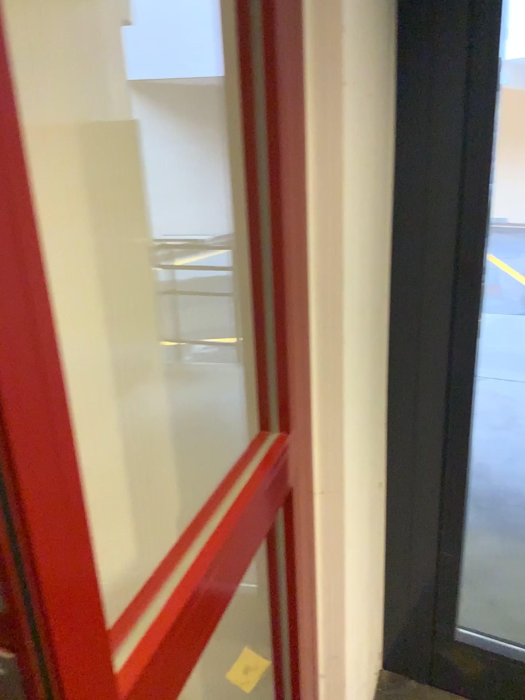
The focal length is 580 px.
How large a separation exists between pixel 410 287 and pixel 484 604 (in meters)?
1.28

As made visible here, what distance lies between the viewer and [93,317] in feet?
4.14

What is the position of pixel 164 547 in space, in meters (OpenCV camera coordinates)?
(-0.24, 0.50, 1.41)

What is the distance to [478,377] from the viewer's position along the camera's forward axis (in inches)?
127

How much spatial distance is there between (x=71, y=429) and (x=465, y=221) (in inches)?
38.6

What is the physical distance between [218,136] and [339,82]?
21 centimetres

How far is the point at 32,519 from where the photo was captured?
0.37m

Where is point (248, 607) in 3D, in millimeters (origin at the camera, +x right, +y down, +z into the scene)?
(-27, 564, 1238)

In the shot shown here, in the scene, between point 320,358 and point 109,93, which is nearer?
point 320,358

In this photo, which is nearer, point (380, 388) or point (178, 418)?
point (178, 418)

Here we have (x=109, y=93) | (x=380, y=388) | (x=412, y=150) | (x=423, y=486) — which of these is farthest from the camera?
(x=423, y=486)

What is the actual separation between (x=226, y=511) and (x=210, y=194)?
536 millimetres

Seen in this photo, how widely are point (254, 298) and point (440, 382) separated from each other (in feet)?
2.32

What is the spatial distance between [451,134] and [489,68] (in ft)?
0.47

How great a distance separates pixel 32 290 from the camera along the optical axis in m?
0.35

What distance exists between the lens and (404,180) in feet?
4.28

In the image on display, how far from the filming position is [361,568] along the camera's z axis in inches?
53.2

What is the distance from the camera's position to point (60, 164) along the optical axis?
45.9 inches

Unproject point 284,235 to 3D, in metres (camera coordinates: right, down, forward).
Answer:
(0.03, -0.15, 0.82)

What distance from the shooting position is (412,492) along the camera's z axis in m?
1.53

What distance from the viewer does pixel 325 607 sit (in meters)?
1.16

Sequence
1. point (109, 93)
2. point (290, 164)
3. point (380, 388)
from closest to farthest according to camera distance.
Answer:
point (290, 164) < point (109, 93) < point (380, 388)

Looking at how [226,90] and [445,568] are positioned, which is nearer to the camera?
[226,90]
